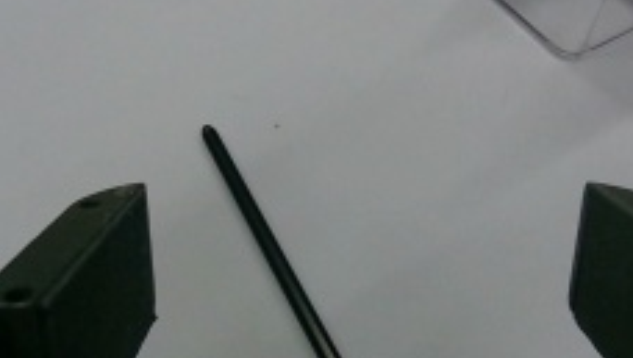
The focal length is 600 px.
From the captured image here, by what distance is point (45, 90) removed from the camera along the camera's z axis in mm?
236

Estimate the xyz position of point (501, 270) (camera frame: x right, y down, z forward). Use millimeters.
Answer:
(55, 27, 180)

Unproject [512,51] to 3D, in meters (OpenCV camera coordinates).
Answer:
(0.074, -0.048, 0.226)

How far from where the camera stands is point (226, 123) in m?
0.219

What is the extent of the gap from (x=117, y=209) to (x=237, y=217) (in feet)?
0.370

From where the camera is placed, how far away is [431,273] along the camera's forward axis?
0.181 meters

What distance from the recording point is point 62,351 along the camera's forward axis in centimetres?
6.7

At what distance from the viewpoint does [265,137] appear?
214 millimetres

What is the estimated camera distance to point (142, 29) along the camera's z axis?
25.0 cm

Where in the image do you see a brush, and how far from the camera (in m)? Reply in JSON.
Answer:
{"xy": [301, 303], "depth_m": 0.178}

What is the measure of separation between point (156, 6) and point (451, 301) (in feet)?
0.570

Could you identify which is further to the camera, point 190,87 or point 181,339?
point 190,87

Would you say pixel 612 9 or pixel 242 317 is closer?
pixel 242 317

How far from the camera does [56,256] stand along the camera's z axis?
0.239 ft

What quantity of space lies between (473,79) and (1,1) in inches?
8.23

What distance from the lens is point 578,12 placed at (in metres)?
0.216

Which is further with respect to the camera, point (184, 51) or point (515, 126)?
point (184, 51)

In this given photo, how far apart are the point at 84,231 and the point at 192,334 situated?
0.106 metres
